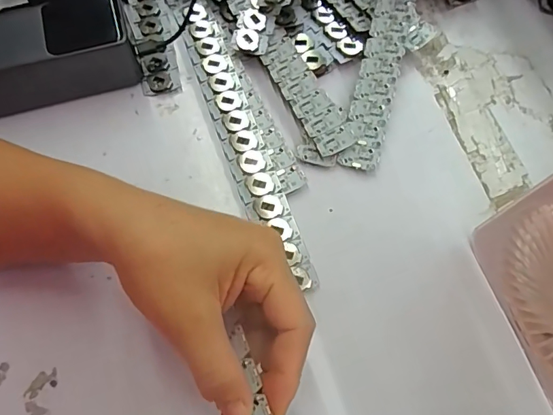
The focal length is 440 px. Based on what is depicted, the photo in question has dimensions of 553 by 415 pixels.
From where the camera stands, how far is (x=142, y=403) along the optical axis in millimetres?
271

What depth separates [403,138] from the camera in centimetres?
33.6

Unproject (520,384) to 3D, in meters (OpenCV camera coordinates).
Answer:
(0.155, 0.113, 0.286)

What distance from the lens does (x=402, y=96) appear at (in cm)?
34.5

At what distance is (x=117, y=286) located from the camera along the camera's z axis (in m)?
0.30

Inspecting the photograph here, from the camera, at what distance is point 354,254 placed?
0.31 m

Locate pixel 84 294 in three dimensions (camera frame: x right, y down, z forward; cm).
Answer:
(-13.2, 6.0, 29.4)

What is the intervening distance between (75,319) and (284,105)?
0.714 ft

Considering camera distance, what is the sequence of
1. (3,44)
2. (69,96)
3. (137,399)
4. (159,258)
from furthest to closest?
1. (69,96)
2. (3,44)
3. (137,399)
4. (159,258)

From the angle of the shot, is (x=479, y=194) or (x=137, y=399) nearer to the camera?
(x=137, y=399)

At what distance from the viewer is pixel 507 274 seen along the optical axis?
0.29m

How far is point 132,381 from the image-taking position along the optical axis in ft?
0.90

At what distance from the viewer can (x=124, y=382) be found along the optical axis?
27.5 centimetres

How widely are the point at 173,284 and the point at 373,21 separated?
27.2 cm

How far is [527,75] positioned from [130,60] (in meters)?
0.32

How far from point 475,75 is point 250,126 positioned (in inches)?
7.52

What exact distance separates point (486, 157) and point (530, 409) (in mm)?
174

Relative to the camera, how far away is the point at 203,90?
348 mm

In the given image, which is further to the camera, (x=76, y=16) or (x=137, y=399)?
(x=76, y=16)

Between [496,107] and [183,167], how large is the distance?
0.25m

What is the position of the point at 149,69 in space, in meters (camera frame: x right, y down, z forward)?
(-0.104, -0.113, 0.358)

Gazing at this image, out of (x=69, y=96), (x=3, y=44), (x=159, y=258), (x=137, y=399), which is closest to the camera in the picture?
(x=159, y=258)

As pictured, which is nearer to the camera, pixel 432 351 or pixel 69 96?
pixel 432 351
